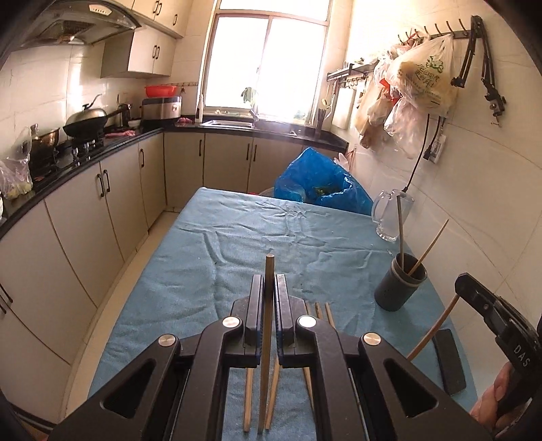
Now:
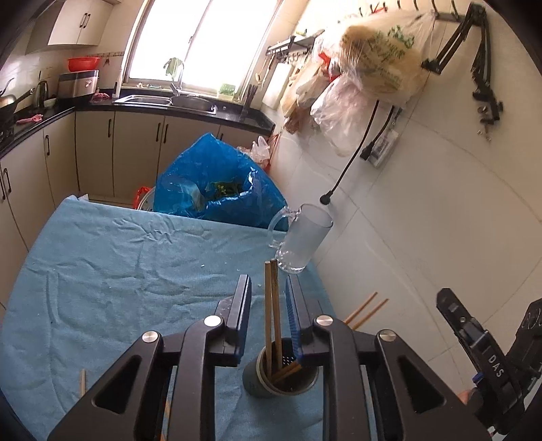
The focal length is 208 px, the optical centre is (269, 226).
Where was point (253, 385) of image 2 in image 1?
[387, 292]
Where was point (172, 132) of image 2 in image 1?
[260, 152]
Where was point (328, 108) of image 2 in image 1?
[396, 124]
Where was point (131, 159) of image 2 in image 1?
[222, 175]
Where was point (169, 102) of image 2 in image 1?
[252, 126]
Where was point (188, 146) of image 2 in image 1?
[276, 164]
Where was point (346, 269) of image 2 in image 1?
[424, 243]
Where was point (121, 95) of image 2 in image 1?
[203, 120]
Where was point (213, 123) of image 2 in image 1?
[297, 144]
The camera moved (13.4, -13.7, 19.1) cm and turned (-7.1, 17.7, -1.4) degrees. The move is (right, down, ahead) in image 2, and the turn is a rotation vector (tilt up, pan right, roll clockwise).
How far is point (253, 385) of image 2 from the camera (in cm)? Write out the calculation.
In image 1: (387, 292)
Lens distortion: too large to triangulate
Estimated depth ≈ 22.5 cm
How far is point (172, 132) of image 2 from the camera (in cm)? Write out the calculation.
In image 1: (260, 152)
Lens distortion: too large to triangulate
Estimated depth ≈ 113.0 cm
